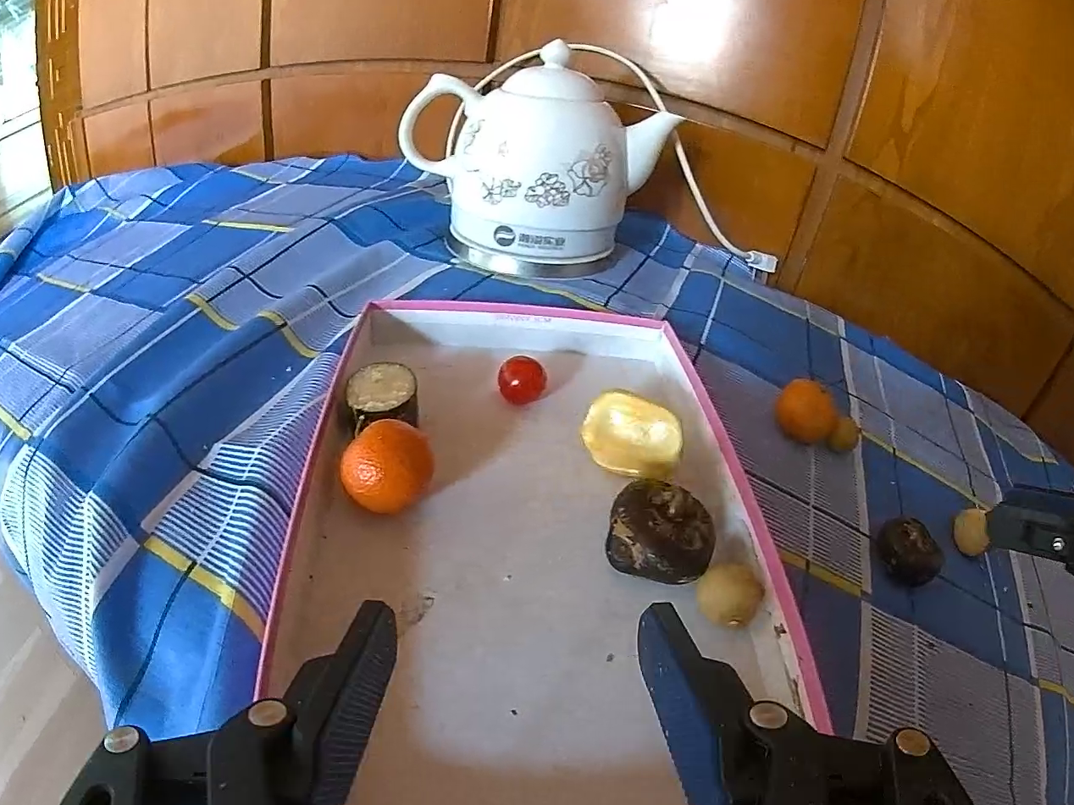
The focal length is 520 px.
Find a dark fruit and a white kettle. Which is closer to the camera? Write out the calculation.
Dark fruit: at (662, 535), depth ~ 20.1 cm
White kettle: at (545, 168), depth ~ 33.9 cm
Comparison: 20.1 < 33.9
Closer: dark fruit
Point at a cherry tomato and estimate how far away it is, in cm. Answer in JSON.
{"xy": [521, 378], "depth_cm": 26.9}
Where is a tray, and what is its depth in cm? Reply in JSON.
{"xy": [517, 799], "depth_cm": 14.8}
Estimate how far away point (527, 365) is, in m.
0.27
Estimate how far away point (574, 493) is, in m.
0.24
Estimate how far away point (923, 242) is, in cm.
38.6
